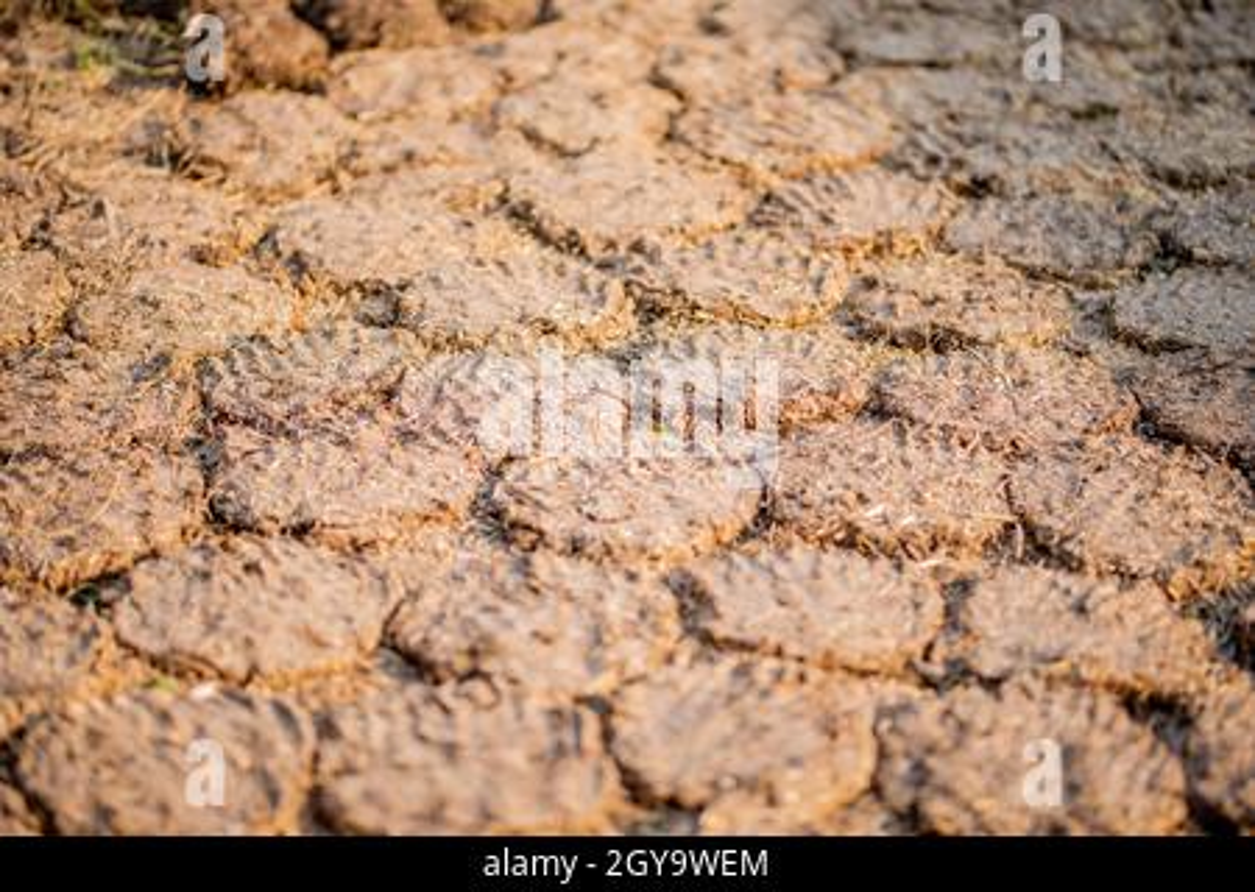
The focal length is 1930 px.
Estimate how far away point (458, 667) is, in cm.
152.0
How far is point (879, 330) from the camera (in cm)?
186.5
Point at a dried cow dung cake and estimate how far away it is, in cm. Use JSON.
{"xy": [1030, 765], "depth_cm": 146.2}
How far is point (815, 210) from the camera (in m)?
2.04
